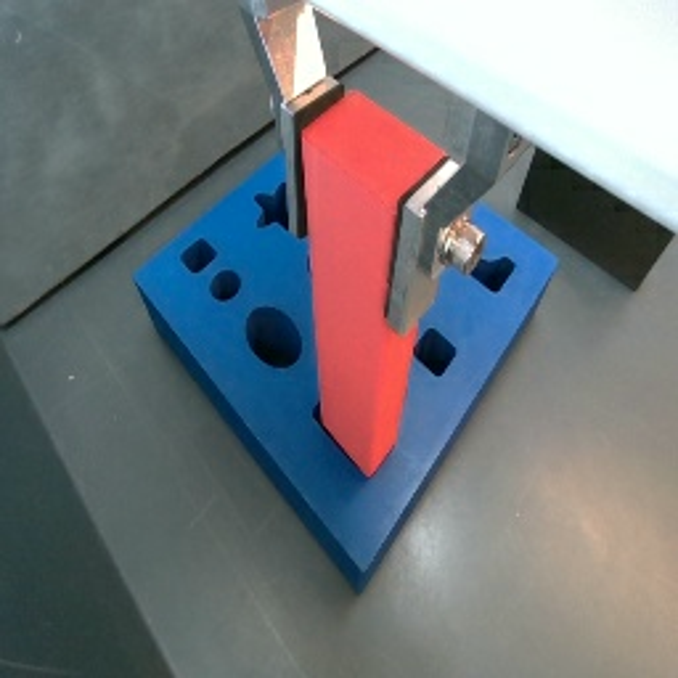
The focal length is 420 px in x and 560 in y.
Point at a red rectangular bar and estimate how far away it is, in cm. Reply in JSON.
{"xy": [361, 160], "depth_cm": 12.1}
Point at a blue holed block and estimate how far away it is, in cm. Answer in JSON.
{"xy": [231, 295], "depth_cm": 32.1}
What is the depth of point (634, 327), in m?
0.340
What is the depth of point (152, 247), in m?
0.386
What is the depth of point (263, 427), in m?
0.249
